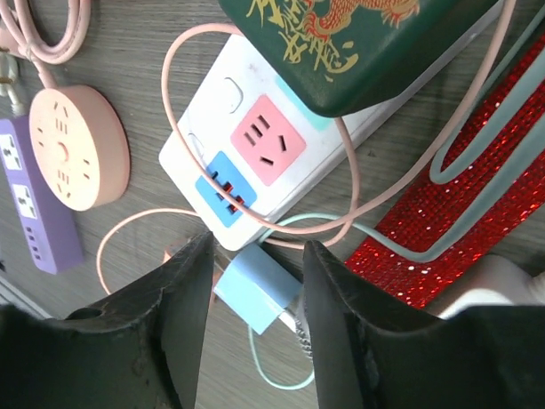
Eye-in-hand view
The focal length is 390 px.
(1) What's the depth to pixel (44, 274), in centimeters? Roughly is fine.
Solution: 48 centimeters
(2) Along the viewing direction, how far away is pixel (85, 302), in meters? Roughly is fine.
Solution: 0.44 meters
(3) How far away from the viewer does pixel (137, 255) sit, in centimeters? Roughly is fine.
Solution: 34 centimeters
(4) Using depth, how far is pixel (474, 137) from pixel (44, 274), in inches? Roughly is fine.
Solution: 20 inches
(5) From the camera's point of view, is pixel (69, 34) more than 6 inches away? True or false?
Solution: True
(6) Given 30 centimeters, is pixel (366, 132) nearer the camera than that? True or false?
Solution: True
